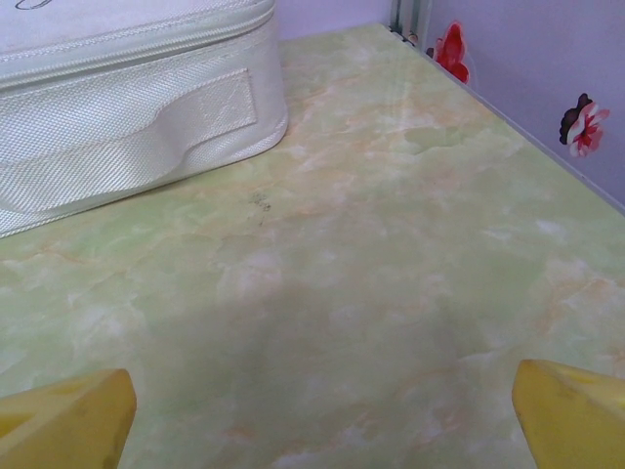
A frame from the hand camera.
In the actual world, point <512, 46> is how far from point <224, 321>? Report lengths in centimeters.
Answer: 34.0
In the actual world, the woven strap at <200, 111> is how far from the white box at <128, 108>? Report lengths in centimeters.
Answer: 3.7
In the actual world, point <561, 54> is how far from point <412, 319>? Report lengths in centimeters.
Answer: 26.0
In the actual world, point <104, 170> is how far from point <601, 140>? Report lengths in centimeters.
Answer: 33.5
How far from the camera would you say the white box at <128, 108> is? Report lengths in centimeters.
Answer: 19.5
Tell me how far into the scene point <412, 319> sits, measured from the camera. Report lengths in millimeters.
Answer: 174
